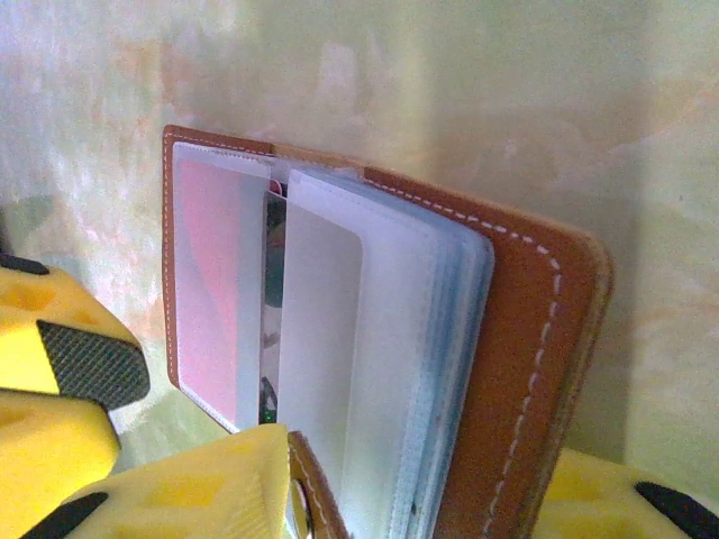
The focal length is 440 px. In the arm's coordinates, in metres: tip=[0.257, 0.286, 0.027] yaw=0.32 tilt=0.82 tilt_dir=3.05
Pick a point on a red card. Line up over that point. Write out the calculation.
Red card: at (208, 281)
Going straight down, the gripper lands at: (370, 441)
Gap right in the picture ≈ -0.068 m
Gap up in the picture ≈ 0.028 m
Picture right, in the arm's axes = (cos(yaw), sin(yaw)) = (cos(0.32), sin(0.32)) = (0.949, 0.315)
Picture up, in the arm's axes = (-sin(yaw), cos(yaw)) = (-0.315, 0.949)
Move = gap right × picture right + gap up × picture up = -0.068 × (0.949, 0.315) + 0.028 × (-0.315, 0.949) = (-0.073, 0.005) m
Goal = tip + move = (0.257, 0.286) + (-0.073, 0.005) = (0.184, 0.291) m
Distance to move = √((-0.073)² + 0.005²) = 0.073 m
Lined up before moving (within 0.02 m)? 0.073 ≥ 0.02, so no
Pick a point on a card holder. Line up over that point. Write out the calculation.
Card holder: at (539, 371)
Going straight down, the gripper lands at: (370, 441)
Gap right in the picture ≈ 0.039 m
Gap up in the picture ≈ 0.027 m
Picture right, in the arm's axes = (cos(yaw), sin(yaw)) = (cos(0.32), sin(0.32)) = (0.949, 0.315)
Picture up, in the arm's axes = (-sin(yaw), cos(yaw)) = (-0.315, 0.949)
Move = gap right × picture right + gap up × picture up = 0.039 × (0.949, 0.315) + 0.027 × (-0.315, 0.949) = (0.029, 0.038) m
Goal = tip + move = (0.257, 0.286) + (0.029, 0.038) = (0.286, 0.324) m
Distance to move = √(0.029² + 0.038²) = 0.048 m
Lined up before moving (within 0.02 m)? 0.048 ≥ 0.02, so no
